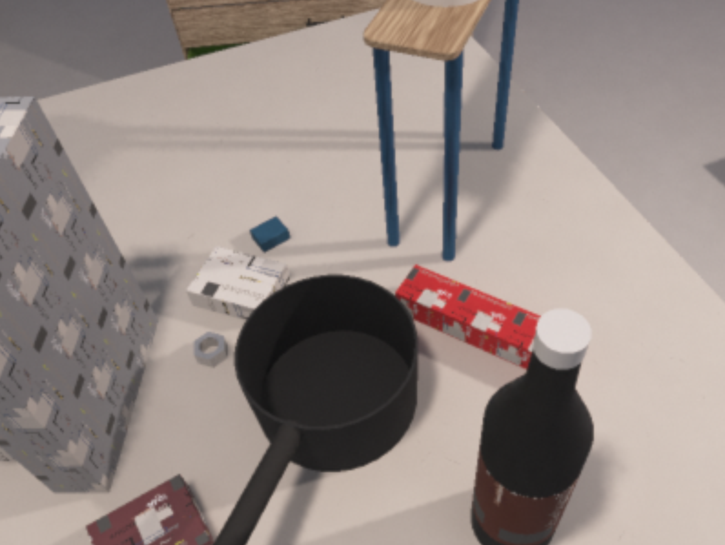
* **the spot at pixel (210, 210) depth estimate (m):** 0.885
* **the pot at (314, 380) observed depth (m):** 0.704
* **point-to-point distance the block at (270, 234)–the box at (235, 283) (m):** 0.090
